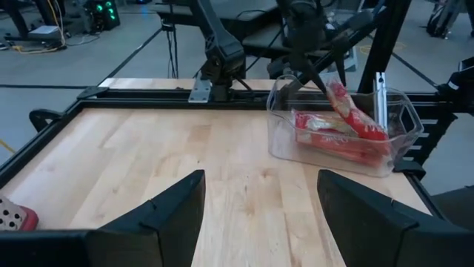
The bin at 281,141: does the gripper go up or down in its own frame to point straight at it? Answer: Down.
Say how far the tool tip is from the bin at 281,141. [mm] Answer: 349 millimeters.
